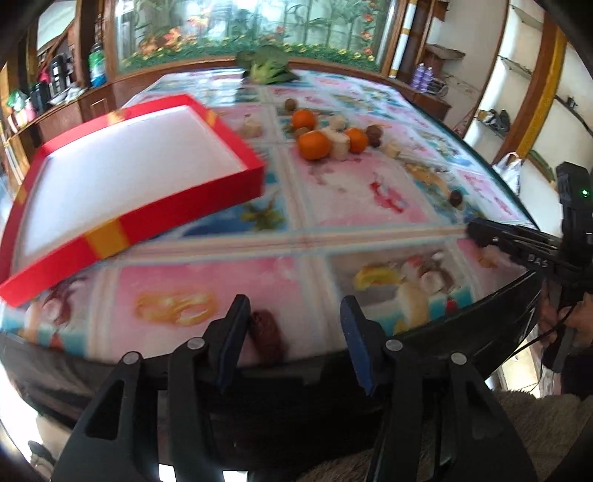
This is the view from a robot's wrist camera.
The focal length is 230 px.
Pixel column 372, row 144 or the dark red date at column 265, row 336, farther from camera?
Pixel column 372, row 144

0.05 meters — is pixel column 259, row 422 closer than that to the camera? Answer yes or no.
No

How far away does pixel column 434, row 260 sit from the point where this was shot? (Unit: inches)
~6.4 inches

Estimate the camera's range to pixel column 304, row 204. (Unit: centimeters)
~18.1 centimeters

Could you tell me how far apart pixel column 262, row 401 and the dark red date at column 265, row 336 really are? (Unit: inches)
~1.3 inches

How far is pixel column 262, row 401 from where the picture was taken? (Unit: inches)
~3.5 inches

